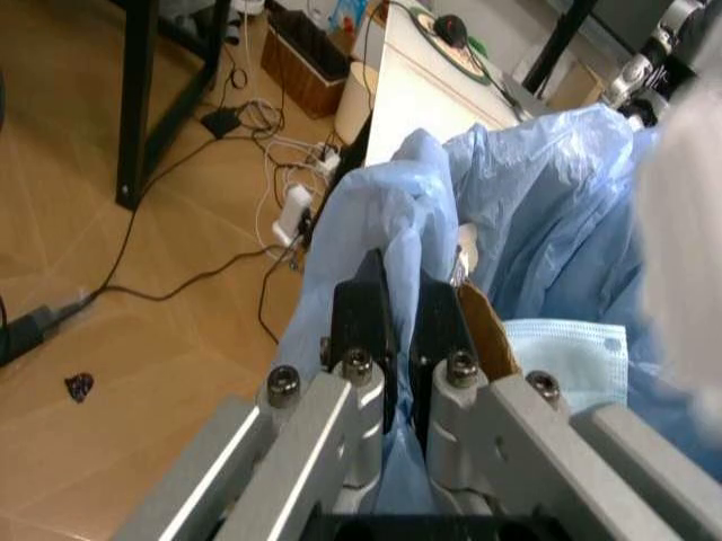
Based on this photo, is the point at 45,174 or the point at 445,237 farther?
the point at 45,174

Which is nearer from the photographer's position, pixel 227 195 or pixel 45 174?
pixel 45 174

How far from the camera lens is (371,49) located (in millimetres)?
2141

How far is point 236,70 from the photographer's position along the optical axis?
178.7cm

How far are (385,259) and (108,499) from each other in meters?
0.90

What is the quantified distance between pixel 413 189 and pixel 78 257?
1140mm

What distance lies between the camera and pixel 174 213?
3.875 feet

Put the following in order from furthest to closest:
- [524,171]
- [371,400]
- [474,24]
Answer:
1. [474,24]
2. [524,171]
3. [371,400]

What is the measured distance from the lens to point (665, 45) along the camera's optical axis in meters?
1.01

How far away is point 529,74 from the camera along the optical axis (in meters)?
1.75

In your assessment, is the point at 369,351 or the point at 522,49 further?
the point at 522,49

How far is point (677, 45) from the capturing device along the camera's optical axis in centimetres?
102.2

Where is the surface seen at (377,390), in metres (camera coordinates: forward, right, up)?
(0.087, 0.004, -0.021)

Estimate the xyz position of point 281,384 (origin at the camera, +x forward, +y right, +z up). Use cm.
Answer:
(8.8, -1.9, -2.0)

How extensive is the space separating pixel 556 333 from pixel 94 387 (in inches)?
38.41

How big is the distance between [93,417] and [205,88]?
43.01 inches

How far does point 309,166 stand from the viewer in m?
1.68

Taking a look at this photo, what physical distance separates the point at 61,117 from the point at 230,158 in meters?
0.53

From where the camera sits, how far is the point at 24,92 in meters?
1.13

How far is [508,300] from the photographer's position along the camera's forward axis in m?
0.21

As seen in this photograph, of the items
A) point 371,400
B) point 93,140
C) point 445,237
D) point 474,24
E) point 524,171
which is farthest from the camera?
point 474,24

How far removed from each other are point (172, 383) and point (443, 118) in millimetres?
810

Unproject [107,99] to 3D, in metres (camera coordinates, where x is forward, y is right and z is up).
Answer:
(1.288, -0.910, 0.466)
